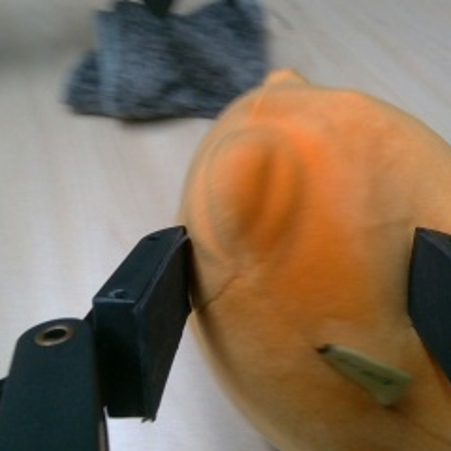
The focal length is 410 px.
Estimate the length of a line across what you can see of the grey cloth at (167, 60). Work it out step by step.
Actual size ≈ 14.1 cm
Edge pixels: (81, 60), (269, 60)
Size in the image = 269 − 81 = 188 px
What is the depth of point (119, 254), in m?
0.227
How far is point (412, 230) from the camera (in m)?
0.108
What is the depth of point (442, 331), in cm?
8.4
